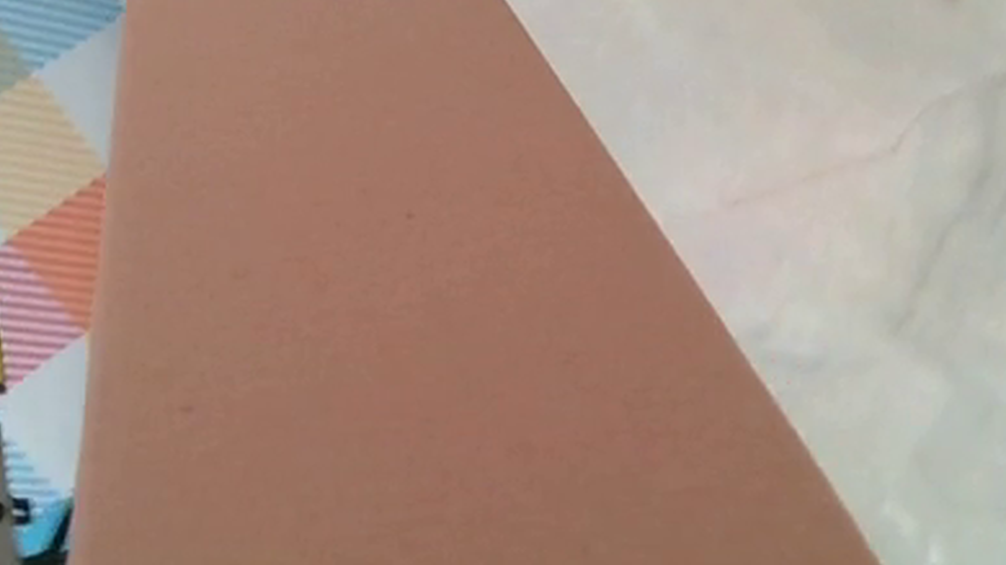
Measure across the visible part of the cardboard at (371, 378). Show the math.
Physical span ≈ 4.4 cm
Edges: (94, 342), (792, 435)
Apparent span = √((792 - 94)² + (435 - 342)²) = 704 px
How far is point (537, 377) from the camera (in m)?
0.064
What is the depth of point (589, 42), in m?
0.261
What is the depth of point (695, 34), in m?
0.224
